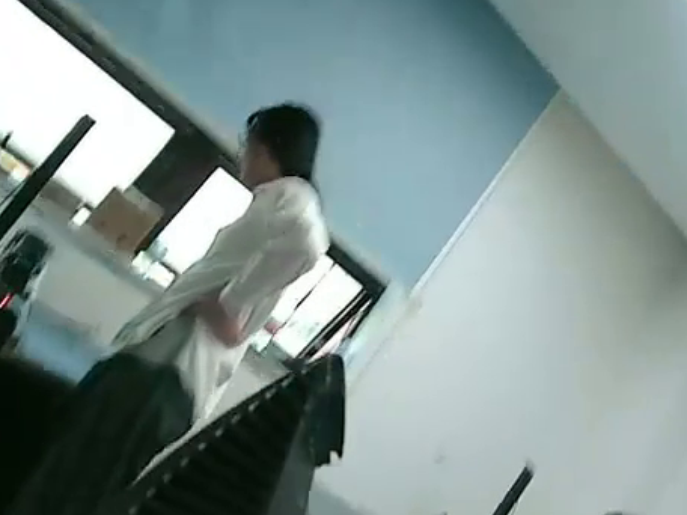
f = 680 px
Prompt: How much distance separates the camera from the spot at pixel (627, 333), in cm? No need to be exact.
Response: That's 302 cm.

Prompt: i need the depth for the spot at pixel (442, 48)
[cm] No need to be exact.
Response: Roughly 257 cm from the viewpoint.

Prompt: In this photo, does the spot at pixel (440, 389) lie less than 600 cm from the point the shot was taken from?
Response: Yes

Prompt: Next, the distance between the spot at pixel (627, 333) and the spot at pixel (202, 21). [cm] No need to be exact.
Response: 221 cm

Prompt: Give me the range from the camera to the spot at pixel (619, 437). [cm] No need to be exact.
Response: Depth: 292 cm.

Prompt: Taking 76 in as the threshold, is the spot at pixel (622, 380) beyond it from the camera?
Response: Yes

